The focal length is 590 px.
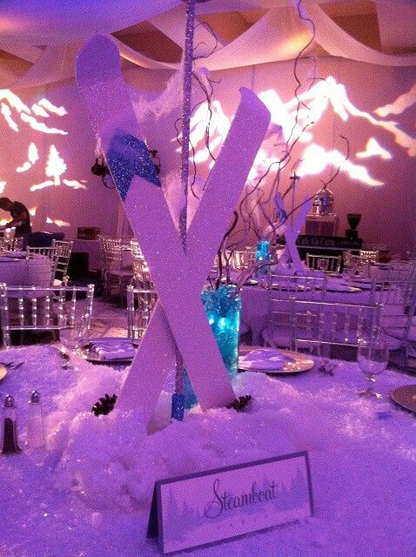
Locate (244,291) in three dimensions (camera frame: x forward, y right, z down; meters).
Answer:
(3.47, 0.22, 0.07)

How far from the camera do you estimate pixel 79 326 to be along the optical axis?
1472 millimetres

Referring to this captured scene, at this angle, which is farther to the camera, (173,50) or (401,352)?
(173,50)

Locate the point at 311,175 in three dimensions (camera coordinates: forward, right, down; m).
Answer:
(8.88, 1.54, -1.54)

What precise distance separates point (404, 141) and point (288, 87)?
1923 millimetres

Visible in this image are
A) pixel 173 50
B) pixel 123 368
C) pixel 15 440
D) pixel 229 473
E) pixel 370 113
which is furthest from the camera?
pixel 173 50

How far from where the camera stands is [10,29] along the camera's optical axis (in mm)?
6520

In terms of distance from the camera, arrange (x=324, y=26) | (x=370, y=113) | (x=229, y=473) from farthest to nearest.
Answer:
(x=370, y=113), (x=324, y=26), (x=229, y=473)

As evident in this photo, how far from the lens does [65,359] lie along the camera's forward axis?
149 cm

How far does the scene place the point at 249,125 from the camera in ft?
3.41

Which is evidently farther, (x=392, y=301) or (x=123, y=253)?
(x=123, y=253)

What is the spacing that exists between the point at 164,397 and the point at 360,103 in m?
8.18

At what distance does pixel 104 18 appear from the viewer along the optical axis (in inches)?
245

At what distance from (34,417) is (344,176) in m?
8.21

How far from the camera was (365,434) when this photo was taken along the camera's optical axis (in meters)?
1.09

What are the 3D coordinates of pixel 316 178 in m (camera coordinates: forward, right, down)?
(8.82, 1.61, -1.48)

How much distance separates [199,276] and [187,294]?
0.04 metres

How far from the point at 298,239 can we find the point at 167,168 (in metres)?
3.06

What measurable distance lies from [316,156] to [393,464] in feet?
27.1

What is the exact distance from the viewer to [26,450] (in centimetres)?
95

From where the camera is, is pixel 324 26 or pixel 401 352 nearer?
pixel 401 352

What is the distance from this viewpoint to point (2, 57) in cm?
1072

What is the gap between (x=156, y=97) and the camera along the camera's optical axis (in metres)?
1.01
